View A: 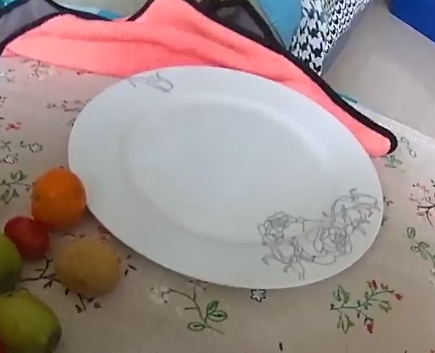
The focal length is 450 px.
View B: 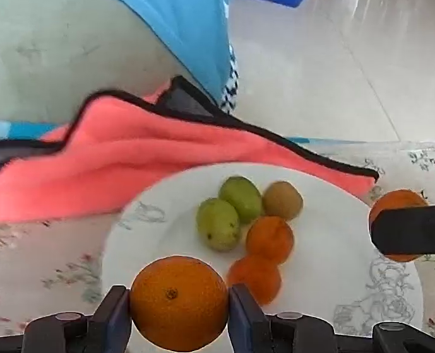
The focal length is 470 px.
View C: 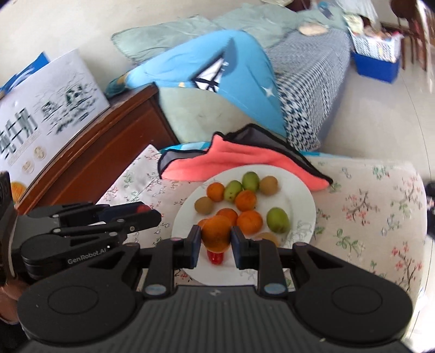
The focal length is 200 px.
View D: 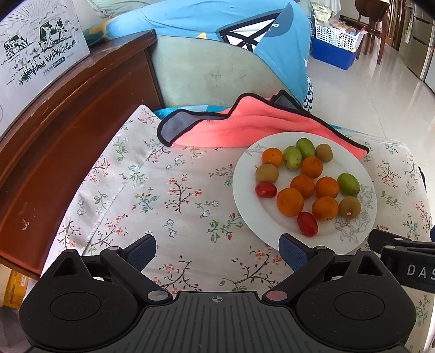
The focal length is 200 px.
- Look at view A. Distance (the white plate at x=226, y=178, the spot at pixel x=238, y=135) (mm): 46
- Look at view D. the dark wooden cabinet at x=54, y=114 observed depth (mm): 184
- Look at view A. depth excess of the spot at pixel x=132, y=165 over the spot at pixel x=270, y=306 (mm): 48
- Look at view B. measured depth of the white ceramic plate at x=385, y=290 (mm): 287
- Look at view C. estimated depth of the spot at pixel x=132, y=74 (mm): 489
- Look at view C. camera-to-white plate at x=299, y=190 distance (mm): 263
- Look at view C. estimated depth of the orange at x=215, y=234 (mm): 135
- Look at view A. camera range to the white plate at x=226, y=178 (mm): 290
